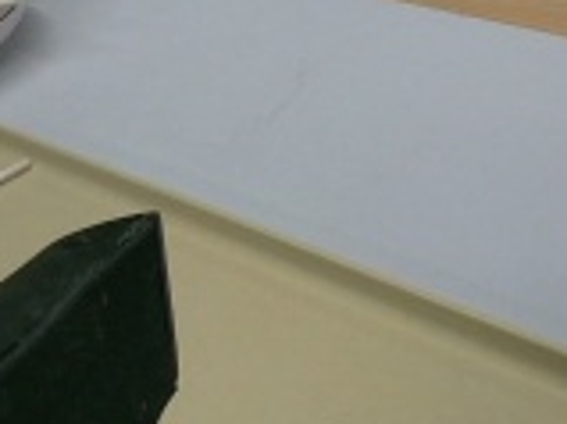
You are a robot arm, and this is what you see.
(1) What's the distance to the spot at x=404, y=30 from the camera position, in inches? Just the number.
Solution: 17.5
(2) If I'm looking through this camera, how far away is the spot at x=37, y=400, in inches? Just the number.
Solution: 2.8
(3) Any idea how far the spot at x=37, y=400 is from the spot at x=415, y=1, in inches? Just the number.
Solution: 18.2
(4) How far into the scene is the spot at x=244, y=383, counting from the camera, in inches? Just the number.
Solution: 10.9
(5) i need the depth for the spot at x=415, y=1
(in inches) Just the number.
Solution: 19.5
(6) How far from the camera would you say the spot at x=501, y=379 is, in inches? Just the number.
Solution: 9.9
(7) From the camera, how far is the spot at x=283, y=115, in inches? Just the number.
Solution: 15.8
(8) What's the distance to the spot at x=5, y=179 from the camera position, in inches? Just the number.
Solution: 15.6
